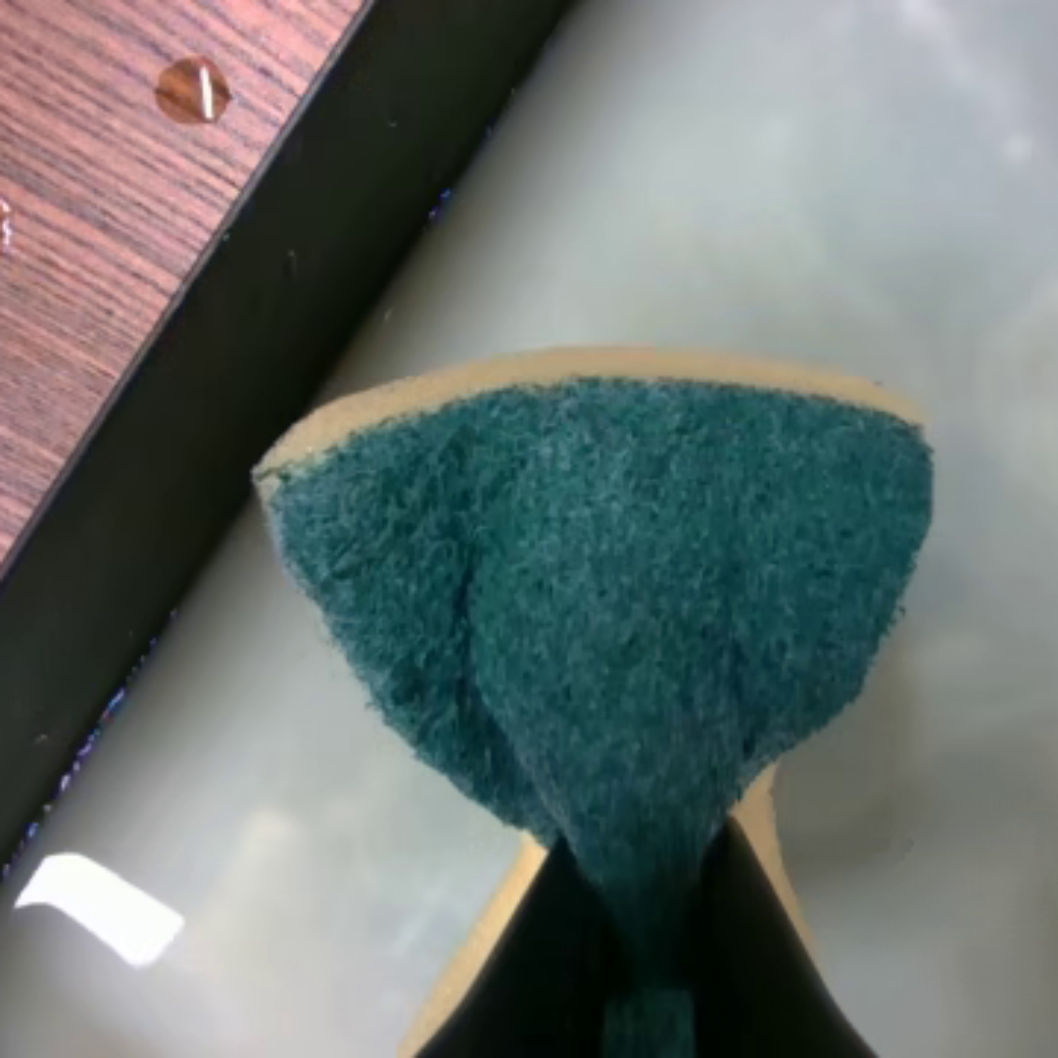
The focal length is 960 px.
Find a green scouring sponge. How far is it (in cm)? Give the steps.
Position in the image: (601, 530)
Edges: (442, 771), (925, 446)
Apparent span = √((925 − 442)² + (771 − 446)²) = 582 px
Physical span ≈ 4.9 cm
Distance from the camera = focal length × physical span ÷ apparent span = 960 × 4.9 ÷ 582 = 8.1 cm
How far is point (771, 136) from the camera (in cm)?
14.5
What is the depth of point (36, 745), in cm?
13.0
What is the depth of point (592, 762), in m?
0.076
